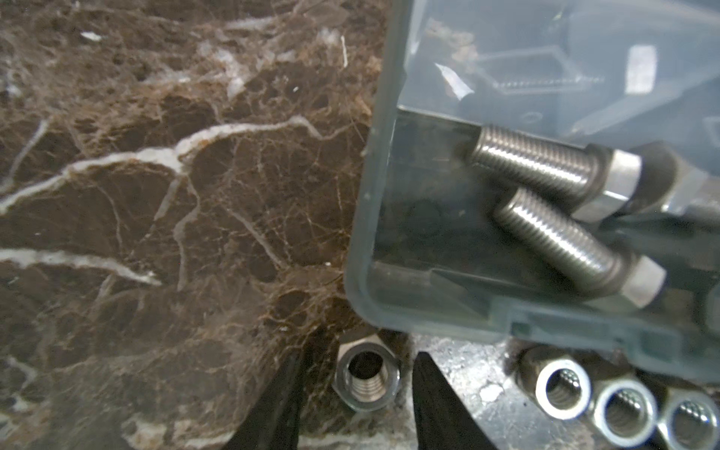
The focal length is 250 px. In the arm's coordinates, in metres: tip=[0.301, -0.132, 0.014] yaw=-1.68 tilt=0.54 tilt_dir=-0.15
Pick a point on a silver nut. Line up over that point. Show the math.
Silver nut: pixel (366, 383)
Spot straight below the gripper: (355, 363)
Error right in the picture: about 0.005 m
Error up in the picture: about -0.008 m
Picture right, in the arm's axes = (cos(yaw), sin(yaw)) = (cos(-1.68), sin(-1.68)) = (-0.109, -0.994)
Picture up, in the arm's axes = (-sin(yaw), cos(yaw)) = (0.994, -0.109)
Move = error right * picture right + error up * picture up = 0.005 * (-0.109, -0.994) + (-0.008) * (0.994, -0.109) = (-0.008, -0.004) m
Target = tip + move = (0.301, -0.132) + (-0.008, -0.004) = (0.293, -0.136) m
Length of the move = sqrt((-0.008)^2 + (-0.004)^2) = 0.009 m
Lined up already (within 0.02 m)? 0.009 < 0.02, so yes
